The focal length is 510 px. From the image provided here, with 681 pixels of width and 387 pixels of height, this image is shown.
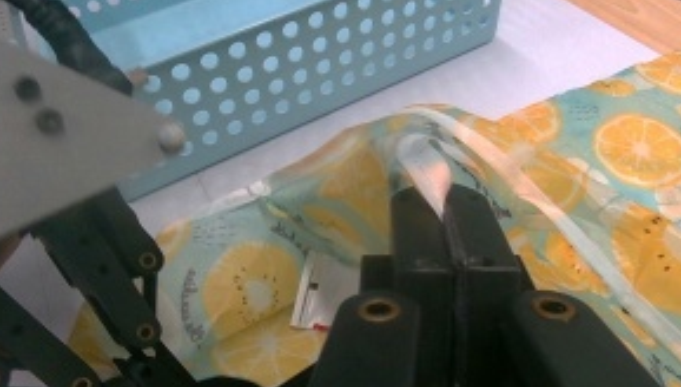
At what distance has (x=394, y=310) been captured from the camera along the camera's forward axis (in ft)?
0.231

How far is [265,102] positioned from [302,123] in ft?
0.115

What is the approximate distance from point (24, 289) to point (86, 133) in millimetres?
209

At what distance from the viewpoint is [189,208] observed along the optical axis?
0.302 meters

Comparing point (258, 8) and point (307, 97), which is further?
point (258, 8)

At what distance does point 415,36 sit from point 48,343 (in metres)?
0.258

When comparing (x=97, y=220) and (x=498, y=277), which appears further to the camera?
(x=97, y=220)

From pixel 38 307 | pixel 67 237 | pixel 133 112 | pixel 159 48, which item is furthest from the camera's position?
pixel 159 48

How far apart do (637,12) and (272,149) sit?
31.5 centimetres

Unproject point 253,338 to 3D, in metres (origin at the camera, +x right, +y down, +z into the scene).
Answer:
(-0.038, 0.064, 0.231)

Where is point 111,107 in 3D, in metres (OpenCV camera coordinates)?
(-0.049, -0.019, 0.116)

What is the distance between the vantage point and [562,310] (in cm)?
6.9

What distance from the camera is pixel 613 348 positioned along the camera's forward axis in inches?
2.33

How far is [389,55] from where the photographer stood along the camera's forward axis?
1.073 ft

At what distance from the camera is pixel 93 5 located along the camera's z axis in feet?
1.358

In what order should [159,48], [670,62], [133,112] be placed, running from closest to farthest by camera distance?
[133,112] < [670,62] < [159,48]

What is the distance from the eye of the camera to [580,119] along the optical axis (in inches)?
11.57

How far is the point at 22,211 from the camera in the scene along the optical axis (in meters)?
0.111

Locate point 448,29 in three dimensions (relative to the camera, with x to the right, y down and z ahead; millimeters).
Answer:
(72, -109, 335)

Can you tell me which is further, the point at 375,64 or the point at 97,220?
the point at 375,64

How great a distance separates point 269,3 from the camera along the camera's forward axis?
430 millimetres

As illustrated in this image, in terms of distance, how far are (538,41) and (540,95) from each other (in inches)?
2.27

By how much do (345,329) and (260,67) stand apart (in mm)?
239
